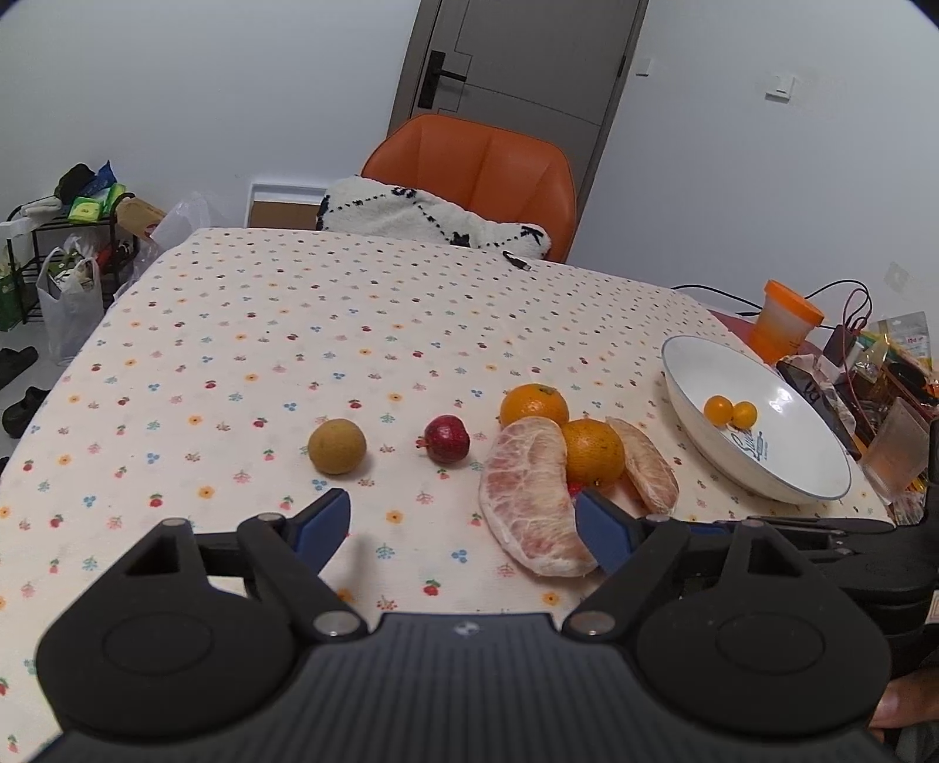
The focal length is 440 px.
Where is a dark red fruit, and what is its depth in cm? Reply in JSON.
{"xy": [445, 435], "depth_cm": 21.8}
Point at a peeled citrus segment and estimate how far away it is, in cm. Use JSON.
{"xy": [526, 504], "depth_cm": 19.1}
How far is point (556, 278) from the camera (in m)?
0.522
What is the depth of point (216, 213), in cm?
130.6
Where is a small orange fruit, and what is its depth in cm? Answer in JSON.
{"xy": [543, 401], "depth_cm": 24.0}
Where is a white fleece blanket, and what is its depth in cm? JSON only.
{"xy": [357, 205], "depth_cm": 78.9}
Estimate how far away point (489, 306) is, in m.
0.401
